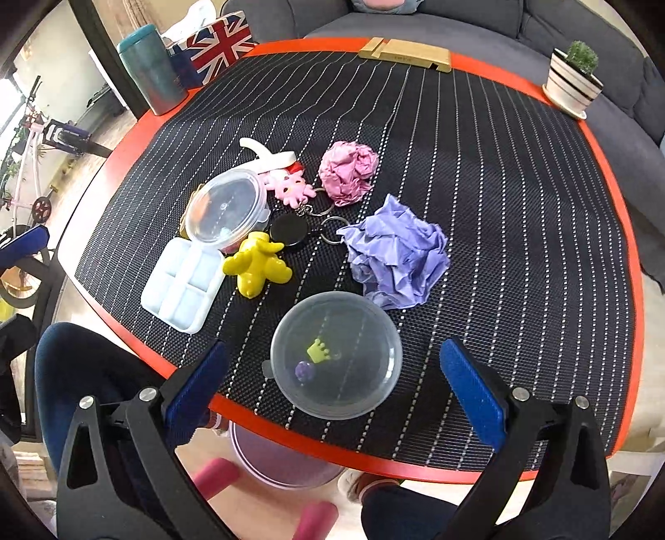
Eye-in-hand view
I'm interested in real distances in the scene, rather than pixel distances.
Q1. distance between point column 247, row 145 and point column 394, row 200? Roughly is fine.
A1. 114 mm

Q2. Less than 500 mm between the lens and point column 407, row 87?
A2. yes

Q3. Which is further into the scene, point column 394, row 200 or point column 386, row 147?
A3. point column 386, row 147

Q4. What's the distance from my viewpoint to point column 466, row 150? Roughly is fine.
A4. 179 mm

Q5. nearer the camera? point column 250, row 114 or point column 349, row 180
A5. point column 349, row 180

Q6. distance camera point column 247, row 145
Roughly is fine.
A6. 166 mm

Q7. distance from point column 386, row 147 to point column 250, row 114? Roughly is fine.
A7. 152 mm

